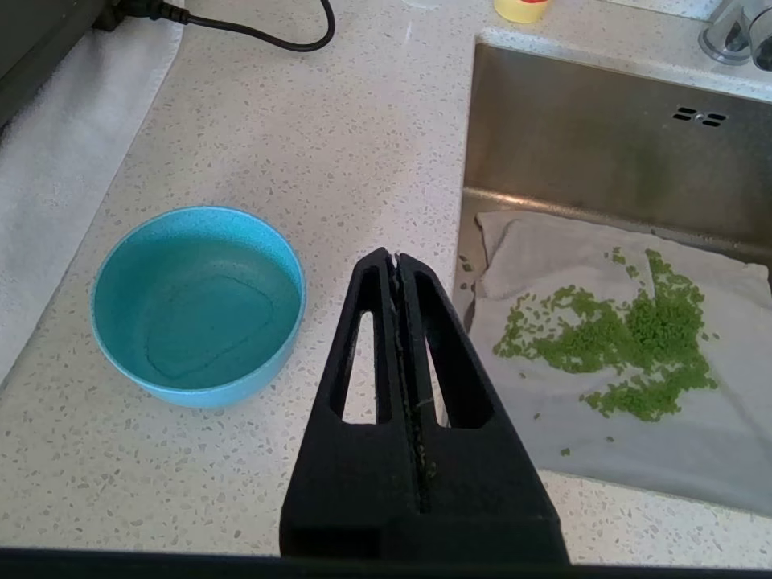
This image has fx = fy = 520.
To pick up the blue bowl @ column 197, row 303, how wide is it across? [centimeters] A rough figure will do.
about 11cm
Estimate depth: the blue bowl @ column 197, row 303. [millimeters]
about 316mm
